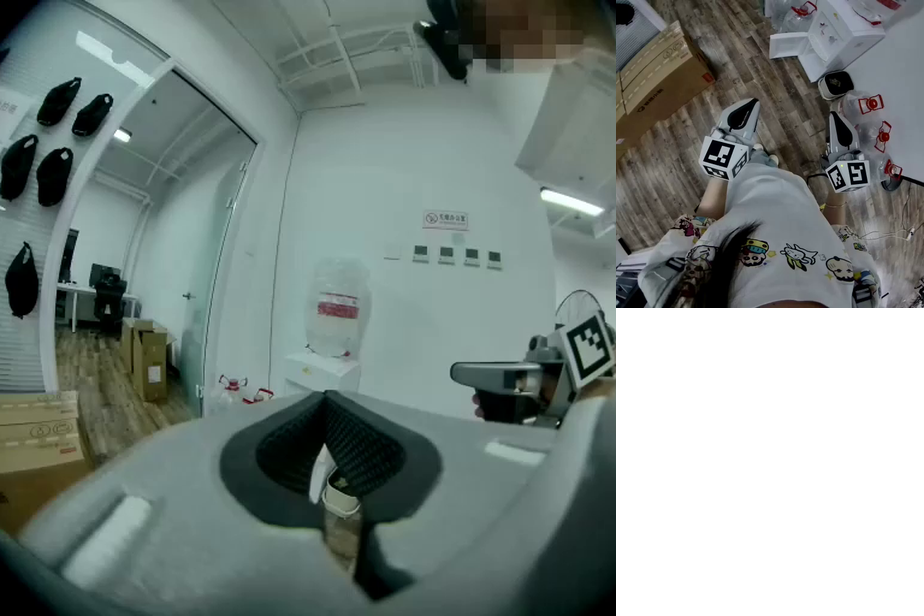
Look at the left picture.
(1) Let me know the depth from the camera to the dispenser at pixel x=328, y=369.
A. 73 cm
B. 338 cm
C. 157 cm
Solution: A
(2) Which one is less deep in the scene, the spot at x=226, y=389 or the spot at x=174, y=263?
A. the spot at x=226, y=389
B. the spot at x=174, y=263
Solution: A
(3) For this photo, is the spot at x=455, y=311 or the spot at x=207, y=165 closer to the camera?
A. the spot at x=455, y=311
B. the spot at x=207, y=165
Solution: A
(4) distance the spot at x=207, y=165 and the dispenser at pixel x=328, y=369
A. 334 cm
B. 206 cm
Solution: A
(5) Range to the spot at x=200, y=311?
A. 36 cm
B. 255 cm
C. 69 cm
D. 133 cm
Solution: D
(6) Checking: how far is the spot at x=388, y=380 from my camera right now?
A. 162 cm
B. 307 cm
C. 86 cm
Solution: C
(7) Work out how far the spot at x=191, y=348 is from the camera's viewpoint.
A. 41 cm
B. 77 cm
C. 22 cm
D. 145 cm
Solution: D
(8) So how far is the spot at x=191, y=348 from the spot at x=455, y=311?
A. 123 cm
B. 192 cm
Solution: B
